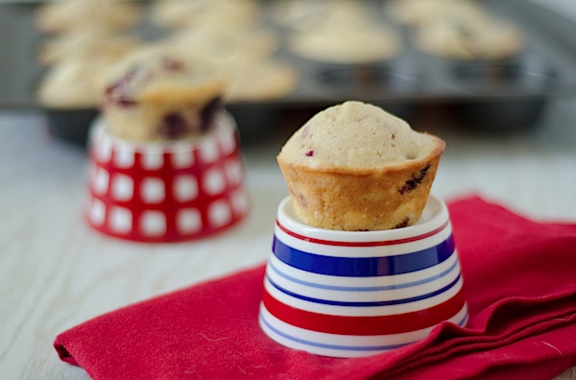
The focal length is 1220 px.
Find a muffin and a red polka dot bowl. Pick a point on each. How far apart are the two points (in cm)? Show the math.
Muffin: at (358, 170), depth: about 49.2 cm
Red polka dot bowl: at (167, 185), depth: about 68.1 cm
Difference across the image: about 9.6 cm
Depth difference = 68.1 - 49.2 = 18.9 cm
Straight-line distance = sqrt(difference across the image^2 + depth difference^2) = sqrt(9.6^2 + 18.9^2) = 21.2 cm
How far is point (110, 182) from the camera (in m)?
0.688
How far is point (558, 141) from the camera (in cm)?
86.0
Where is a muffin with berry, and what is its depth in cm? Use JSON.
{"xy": [161, 96], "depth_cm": 66.4}
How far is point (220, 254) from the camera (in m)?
0.676
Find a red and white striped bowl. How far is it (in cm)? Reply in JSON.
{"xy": [361, 284], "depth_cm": 50.0}
